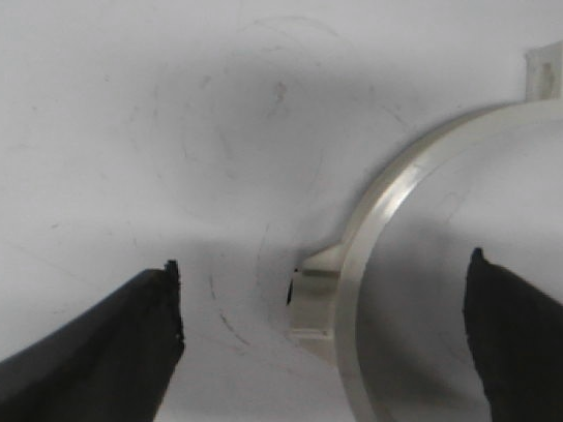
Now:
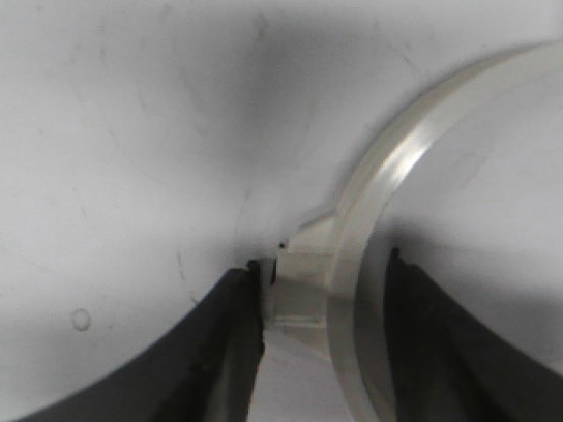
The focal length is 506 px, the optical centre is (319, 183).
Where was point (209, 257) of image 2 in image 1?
[236, 279]
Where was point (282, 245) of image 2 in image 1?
[296, 270]
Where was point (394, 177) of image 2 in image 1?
[387, 211]
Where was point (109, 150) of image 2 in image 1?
[156, 191]
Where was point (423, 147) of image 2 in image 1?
[409, 187]
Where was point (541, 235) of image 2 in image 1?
[514, 261]
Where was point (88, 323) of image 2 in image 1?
hidden
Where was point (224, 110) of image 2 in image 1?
[250, 158]
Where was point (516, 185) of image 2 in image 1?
[491, 219]
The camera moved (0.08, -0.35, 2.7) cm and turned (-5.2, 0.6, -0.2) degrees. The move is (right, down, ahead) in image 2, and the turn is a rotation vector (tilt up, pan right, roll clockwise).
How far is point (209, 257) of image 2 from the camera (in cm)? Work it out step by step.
Match in image 1: (236, 279)
Lens distortion: small
Corrected for the turn = (236, 279) rotated by (5.2, -0.6, 0.2) degrees = (231, 232)
Shift in y = 232 - 257 = -25 px
Pixels from centre = 232 - 183 = 49 px
Depth = (focal length · move down - pixels from centre · move ahead) / shift = (506 · (-0.35) - 49 · 2.7) / (-25) = (-177.1 - 132.3) / (-25) = -309.4 / (-25) = 12.4 cm
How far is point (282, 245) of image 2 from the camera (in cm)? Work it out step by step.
Match in image 1: (296, 270)
Lens distortion: small
Corrected for the turn = (296, 270) rotated by (5.2, -0.6, 0.2) degrees = (291, 223)
Shift in y = 223 - 245 = -22 px
Pixels from centre = 223 - 183 = 40 px
Depth = (focal length · move down - pixels from centre · move ahead) / shift = (506 · (-0.35) - 40 · 2.7) / (-22) = (-177.1 - 108) / (-22) = -285.1 / (-22) = 13.0 cm
